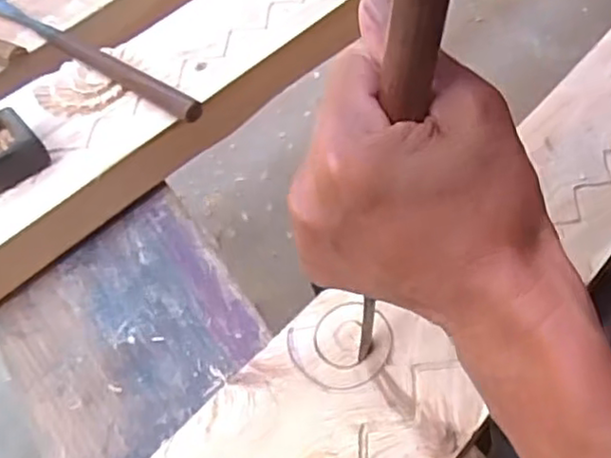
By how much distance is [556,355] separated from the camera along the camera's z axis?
23.6cm

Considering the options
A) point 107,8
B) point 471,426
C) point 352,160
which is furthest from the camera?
point 107,8

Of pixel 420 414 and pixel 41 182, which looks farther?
pixel 41 182

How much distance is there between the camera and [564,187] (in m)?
0.447

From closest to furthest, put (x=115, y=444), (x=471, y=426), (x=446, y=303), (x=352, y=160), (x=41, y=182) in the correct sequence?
(x=352, y=160) < (x=446, y=303) < (x=471, y=426) < (x=115, y=444) < (x=41, y=182)

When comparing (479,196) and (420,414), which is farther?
(420,414)

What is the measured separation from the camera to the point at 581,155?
463 millimetres

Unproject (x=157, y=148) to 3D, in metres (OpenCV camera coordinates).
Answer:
(-0.107, -0.061, 0.518)

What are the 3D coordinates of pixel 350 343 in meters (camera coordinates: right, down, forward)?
(0.027, 0.065, 0.395)

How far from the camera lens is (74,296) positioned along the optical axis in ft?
1.643

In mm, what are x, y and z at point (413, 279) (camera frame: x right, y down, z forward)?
(41, 18, 251)

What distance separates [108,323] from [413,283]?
29.2 cm

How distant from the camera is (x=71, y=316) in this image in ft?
1.611

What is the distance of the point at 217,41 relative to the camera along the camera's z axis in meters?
0.570

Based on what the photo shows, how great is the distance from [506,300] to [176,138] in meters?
0.344

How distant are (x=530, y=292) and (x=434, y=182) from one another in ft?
0.179

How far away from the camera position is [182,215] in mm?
539

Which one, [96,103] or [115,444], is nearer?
[115,444]

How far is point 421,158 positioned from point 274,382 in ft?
0.656

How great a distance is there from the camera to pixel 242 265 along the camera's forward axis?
1.164m

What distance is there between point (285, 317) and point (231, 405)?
754 millimetres

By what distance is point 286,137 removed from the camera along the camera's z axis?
49.18 inches

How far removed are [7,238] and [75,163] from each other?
2.67 inches
